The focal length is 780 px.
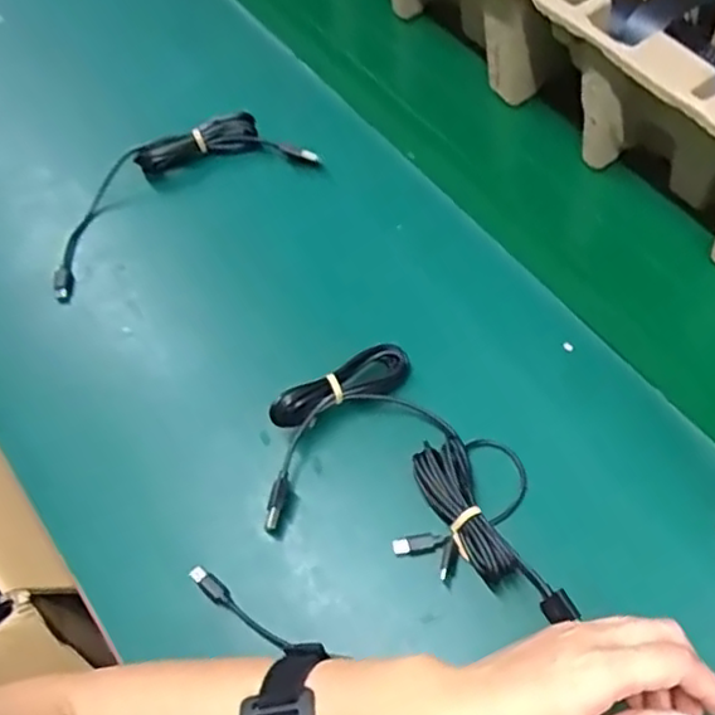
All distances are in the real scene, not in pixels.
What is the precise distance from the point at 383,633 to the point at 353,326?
0.753 feet

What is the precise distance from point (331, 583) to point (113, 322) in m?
0.25

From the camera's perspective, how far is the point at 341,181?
587 millimetres

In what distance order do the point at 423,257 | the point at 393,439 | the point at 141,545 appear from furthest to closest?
the point at 141,545, the point at 423,257, the point at 393,439

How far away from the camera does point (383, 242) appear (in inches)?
21.88

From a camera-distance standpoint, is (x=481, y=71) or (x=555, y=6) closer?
(x=555, y=6)

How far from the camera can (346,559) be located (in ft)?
1.44

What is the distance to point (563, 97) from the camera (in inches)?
23.48

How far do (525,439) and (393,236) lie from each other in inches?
6.61

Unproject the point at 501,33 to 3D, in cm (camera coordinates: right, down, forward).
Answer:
(10.1, -22.1, 57.2)

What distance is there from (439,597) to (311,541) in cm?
8.4

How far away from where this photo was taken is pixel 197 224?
0.61 meters

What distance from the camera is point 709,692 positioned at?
1.069 ft

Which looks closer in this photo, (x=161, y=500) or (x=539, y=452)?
(x=539, y=452)

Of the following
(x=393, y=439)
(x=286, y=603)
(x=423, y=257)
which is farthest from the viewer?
(x=423, y=257)

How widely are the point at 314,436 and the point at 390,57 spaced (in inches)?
15.66

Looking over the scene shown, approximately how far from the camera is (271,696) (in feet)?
1.12

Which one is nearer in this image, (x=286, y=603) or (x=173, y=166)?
(x=286, y=603)

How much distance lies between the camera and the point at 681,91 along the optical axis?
18.00 inches

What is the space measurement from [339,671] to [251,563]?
0.12 metres

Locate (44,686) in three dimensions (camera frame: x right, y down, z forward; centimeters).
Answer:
(-14.8, 15.6, 36.5)

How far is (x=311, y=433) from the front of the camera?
0.50 metres

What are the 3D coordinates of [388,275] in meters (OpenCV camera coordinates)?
(0.023, -0.055, 0.558)
